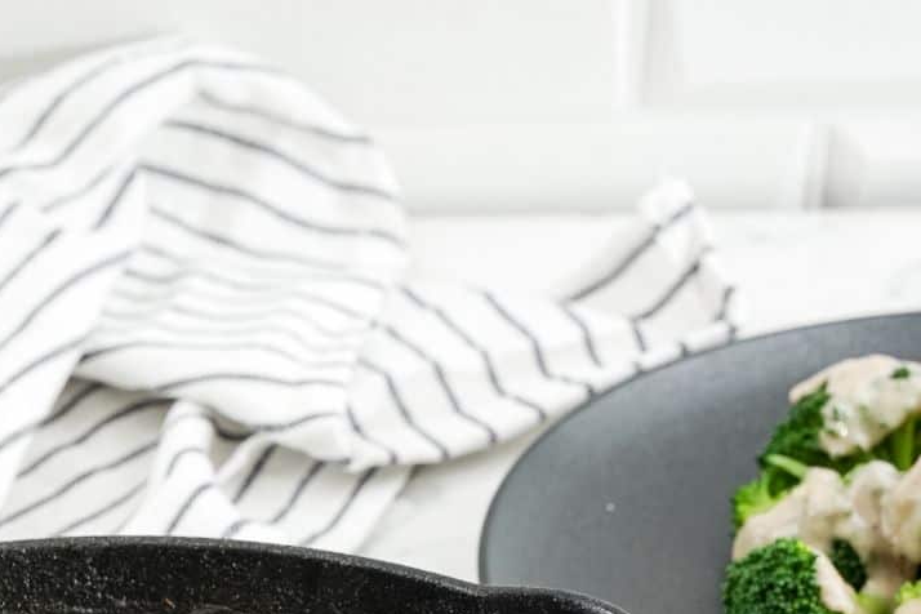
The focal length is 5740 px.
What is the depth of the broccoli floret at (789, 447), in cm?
139.9
